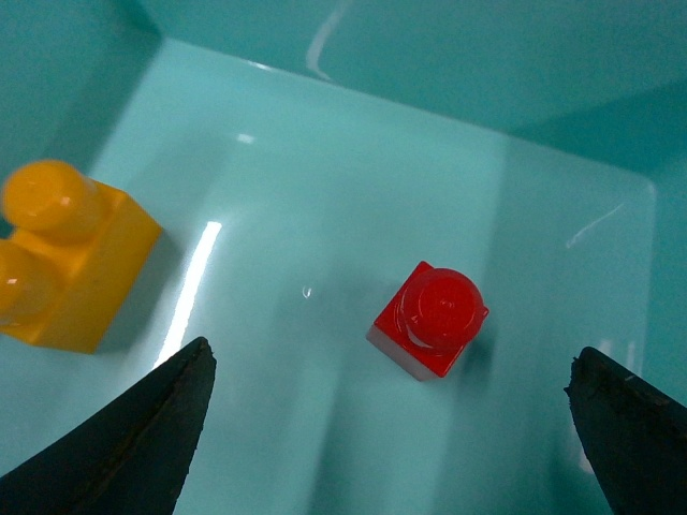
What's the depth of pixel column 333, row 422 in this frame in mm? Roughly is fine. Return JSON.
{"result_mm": 171}

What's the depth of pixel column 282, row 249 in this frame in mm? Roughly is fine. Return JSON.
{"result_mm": 191}

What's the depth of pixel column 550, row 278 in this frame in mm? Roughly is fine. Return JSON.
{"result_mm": 191}

